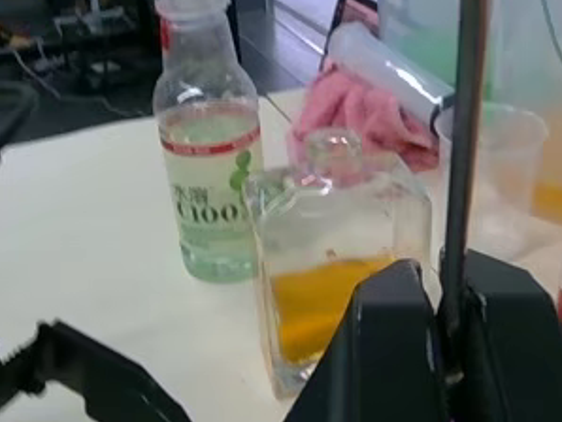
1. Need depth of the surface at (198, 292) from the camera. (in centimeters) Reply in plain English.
About 49.7 cm.
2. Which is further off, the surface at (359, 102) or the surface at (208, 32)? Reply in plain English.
Farther: the surface at (359, 102)
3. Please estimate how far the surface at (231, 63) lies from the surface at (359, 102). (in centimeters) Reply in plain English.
Around 22.4 cm, point to point.
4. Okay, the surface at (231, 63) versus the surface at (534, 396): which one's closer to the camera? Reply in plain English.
The closer one is the surface at (534, 396).
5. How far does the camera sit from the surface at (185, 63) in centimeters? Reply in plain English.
Looks like 44.6 cm.
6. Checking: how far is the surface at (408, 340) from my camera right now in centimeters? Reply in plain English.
It's about 6.9 cm away.
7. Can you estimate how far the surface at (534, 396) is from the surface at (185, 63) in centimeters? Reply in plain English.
Approximately 40.3 cm.
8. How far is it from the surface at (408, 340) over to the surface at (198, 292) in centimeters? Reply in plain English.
That's roughly 43.4 cm.
